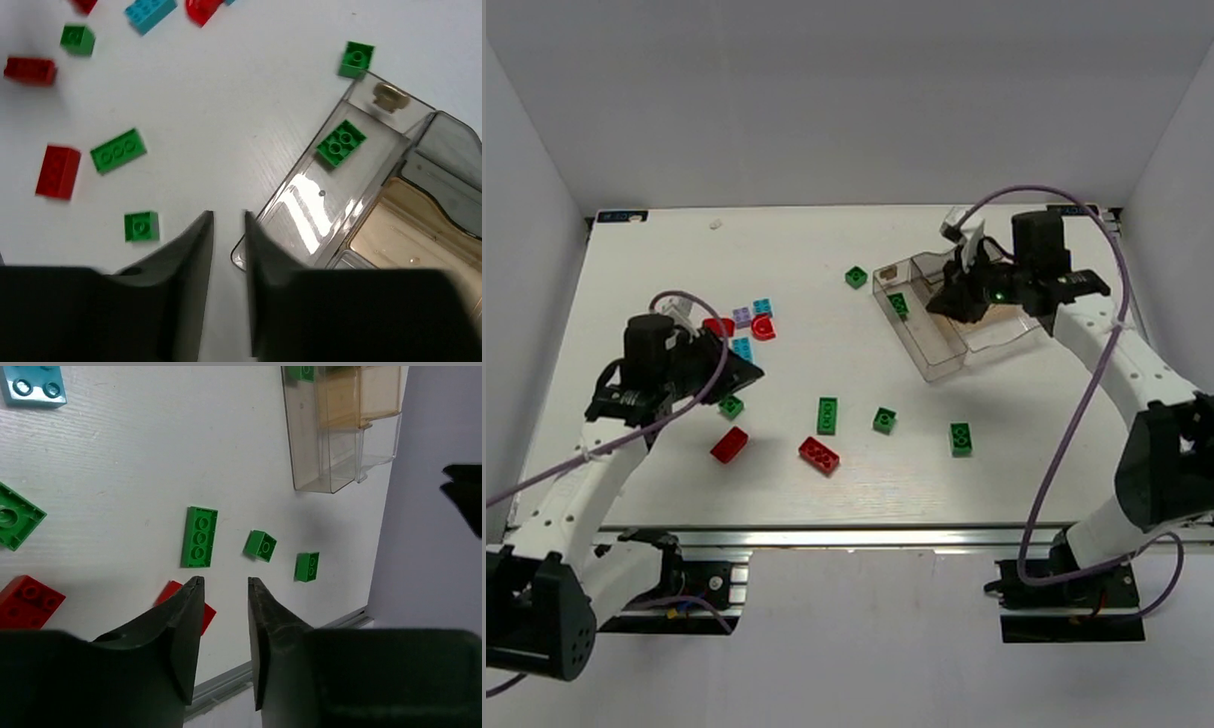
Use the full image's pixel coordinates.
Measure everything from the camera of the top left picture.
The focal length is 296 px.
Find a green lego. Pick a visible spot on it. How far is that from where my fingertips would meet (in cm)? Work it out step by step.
Where the fingertips would meet: pixel (228, 218), depth ~ 14.9 cm
Green lego: pixel (340, 143), depth ~ 31.9 cm
Ahead = object depth - fingertip depth = 31.9 - 14.9 = 17.0 cm
Right of the fingertips ~ 11.4 cm
Down from the fingertips ~ -6.2 cm
Distance = sqrt(ahead**2 + right**2 + down**2) = sqrt(17.0**2 + 11.4**2 + (-6.2)**2) = 21.4 cm
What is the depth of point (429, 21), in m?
0.356
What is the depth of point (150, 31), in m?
0.396
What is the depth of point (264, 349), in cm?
7.6
